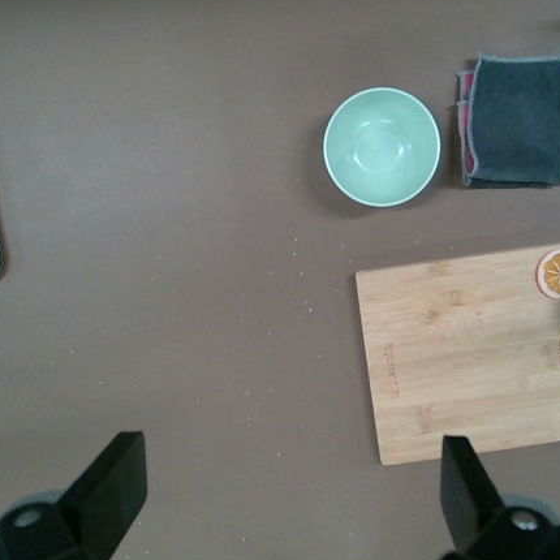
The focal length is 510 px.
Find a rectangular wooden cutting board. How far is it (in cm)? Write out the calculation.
Location: (499, 347)
Edges: (496, 252), (523, 446)
Size in pixels = √((523 - 496)² + (446 - 252)²) = 196 px
Real size ≈ 23.9 cm
Depth = focal length × real size / size in pixels = 510 × 23.9 / 196 = 62.2 cm
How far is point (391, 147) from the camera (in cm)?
55.2
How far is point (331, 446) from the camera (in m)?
0.617
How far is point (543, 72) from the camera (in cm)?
54.6
